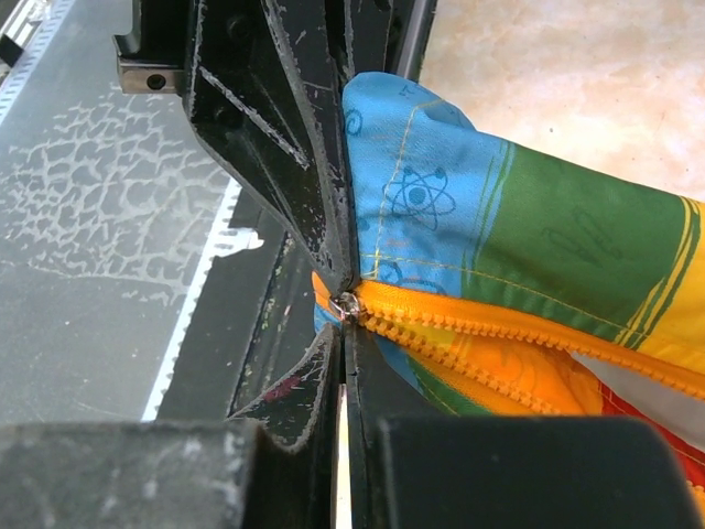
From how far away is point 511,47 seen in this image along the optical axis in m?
0.351

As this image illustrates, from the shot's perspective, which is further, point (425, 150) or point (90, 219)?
point (90, 219)

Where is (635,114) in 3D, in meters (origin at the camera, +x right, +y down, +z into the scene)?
(0.178, -0.095, 0.296)

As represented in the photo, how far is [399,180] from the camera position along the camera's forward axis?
122mm

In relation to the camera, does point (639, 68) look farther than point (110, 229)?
No

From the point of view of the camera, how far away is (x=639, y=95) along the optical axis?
301 millimetres

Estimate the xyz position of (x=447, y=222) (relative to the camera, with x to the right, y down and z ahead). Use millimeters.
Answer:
(25, -11, 122)

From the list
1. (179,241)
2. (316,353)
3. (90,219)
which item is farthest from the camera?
(90,219)

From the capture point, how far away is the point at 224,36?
5.33 inches

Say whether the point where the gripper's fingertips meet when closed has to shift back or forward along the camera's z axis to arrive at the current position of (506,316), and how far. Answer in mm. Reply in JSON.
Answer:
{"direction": "back", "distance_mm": 20}

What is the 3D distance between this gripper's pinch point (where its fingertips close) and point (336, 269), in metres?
0.028

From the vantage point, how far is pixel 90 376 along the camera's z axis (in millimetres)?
345

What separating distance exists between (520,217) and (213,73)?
0.097 meters

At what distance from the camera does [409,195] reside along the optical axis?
4.82 inches

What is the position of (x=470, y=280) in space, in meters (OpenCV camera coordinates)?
(0.032, 0.004, 0.127)

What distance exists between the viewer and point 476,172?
0.394 ft

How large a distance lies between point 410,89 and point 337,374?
0.074 metres

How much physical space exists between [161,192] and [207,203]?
0.052m

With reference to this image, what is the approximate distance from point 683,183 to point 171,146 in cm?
38.6

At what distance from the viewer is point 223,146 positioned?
0.505ft

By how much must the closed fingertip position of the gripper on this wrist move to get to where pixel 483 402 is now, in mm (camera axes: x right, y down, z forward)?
(37, 17, -18)

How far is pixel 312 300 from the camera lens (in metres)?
0.314

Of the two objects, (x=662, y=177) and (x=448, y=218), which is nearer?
(x=448, y=218)

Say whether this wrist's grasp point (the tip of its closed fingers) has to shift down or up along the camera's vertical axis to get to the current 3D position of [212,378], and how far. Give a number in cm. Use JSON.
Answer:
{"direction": "down", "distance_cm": 5.3}

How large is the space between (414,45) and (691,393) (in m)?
0.326

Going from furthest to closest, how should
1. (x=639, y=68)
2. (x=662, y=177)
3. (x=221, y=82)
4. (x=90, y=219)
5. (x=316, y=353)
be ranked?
(x=90, y=219) → (x=639, y=68) → (x=662, y=177) → (x=221, y=82) → (x=316, y=353)

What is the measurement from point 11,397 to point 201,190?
212mm
